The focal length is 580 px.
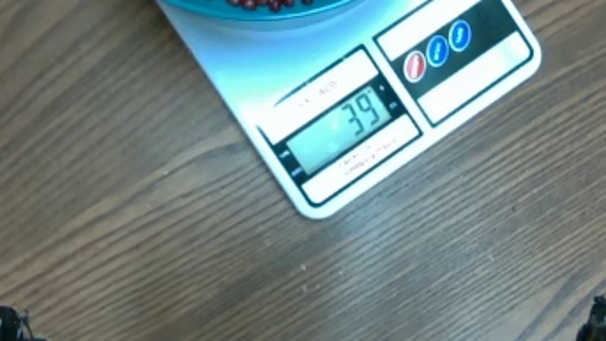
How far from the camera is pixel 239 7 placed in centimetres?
26.7

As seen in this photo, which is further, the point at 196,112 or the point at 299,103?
the point at 196,112

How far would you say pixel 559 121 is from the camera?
30.7cm

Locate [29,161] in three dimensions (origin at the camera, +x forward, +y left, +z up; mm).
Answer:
(304, 145, 5)

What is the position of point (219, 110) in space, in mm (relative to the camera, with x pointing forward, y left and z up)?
(306, 44, 32)

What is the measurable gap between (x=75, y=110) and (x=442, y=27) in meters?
0.198

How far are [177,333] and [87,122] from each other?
0.120 metres

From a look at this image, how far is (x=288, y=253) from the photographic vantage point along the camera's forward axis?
0.301 metres

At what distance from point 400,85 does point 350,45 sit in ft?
0.106

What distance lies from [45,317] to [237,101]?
0.149 metres

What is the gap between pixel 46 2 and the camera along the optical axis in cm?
31.1

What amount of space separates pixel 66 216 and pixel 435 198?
0.636 ft

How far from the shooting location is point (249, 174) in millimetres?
304

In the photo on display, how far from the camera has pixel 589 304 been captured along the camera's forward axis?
30.0cm

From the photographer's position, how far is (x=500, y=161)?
30.5 centimetres

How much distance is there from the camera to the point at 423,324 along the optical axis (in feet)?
0.981

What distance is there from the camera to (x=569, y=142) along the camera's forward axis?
306 millimetres

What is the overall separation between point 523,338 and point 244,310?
144mm

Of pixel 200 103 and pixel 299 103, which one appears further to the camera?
pixel 200 103

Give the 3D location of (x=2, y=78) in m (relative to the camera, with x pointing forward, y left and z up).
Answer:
(0.307, 0.162, 0.050)
